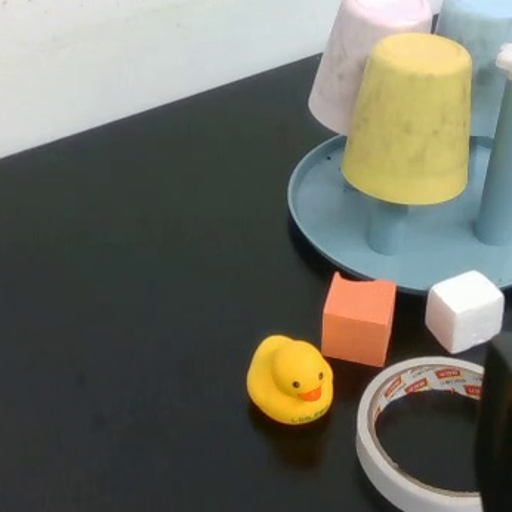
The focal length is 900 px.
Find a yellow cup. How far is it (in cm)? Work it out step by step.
Location: (407, 141)
Opposite edges: (402, 203), (416, 33)
Apparent size = sqrt((416 - 402)**2 + (203 - 33)**2) = 171 px
True size ~ 10.2 cm
Depth = focal length * true size / apparent size = 900 * 10.2 / 171 = 53.7 cm
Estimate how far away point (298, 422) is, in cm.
49.7
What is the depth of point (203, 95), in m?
0.81
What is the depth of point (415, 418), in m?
0.50
